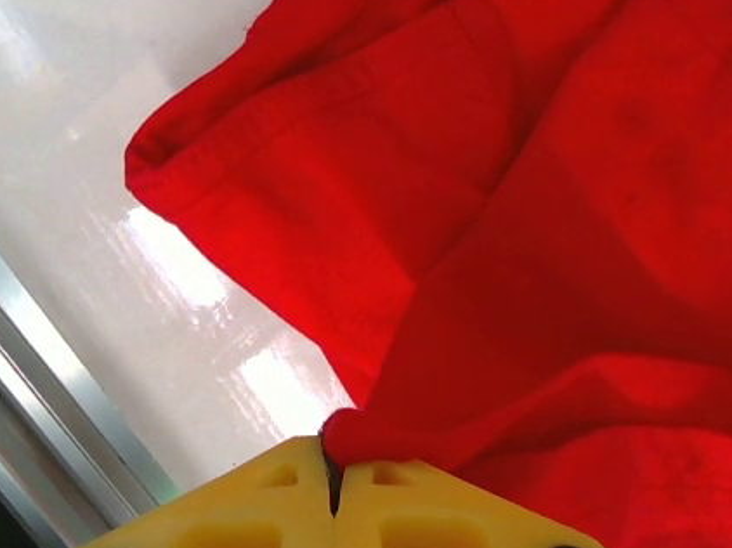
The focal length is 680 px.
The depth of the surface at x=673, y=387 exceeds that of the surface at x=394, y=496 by 3.1 inches.
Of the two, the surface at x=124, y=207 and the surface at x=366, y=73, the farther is the surface at x=124, y=207.
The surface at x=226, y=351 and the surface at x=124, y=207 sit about 1.8 inches from each other.
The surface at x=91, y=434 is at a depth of 7.6 inches.
